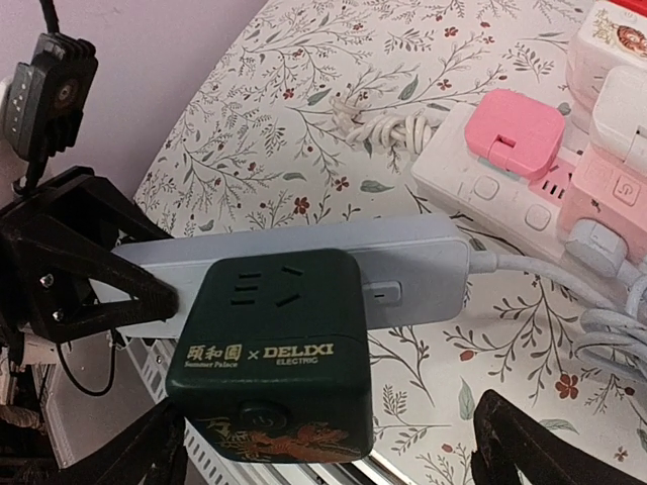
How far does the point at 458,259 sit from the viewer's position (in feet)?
0.419

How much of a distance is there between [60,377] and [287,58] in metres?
0.753

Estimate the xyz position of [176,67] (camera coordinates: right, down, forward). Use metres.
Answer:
(-0.272, -0.318, 0.536)

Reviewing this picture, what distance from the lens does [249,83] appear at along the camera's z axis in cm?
45.5

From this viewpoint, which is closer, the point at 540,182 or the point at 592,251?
the point at 592,251

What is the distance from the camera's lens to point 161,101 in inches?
21.63

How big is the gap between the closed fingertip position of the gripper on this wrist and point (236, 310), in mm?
42

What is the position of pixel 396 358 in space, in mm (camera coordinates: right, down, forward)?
(54, 88, 246)

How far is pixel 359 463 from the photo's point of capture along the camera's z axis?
0.234 metres

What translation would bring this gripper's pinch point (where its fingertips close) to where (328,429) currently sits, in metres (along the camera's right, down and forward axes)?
(0.000, -0.001, -0.009)

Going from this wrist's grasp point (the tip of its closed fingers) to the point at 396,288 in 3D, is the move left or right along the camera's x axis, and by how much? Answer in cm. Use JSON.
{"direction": "right", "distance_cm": 2.7}

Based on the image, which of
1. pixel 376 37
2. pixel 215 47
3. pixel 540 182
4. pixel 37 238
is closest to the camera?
pixel 37 238

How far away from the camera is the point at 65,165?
1.551 feet

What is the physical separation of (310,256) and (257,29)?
0.545 meters

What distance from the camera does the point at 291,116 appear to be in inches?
15.10

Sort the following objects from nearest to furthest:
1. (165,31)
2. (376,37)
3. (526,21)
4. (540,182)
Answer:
(540,182) → (526,21) → (376,37) → (165,31)

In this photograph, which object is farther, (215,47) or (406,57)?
(215,47)

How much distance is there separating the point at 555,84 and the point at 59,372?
36.77 inches

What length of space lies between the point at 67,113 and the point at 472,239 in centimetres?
26.6

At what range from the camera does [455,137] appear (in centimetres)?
24.0

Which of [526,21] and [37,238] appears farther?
[526,21]

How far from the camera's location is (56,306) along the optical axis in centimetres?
12.7

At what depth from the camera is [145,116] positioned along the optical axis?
0.542 metres

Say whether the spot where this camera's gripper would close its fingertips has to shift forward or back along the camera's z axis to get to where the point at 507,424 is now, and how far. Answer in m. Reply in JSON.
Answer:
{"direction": "back", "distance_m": 0.021}

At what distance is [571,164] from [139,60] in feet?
2.054

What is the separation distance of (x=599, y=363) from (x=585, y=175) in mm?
132

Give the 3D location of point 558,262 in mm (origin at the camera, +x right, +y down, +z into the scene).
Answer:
(146, 13, 182)
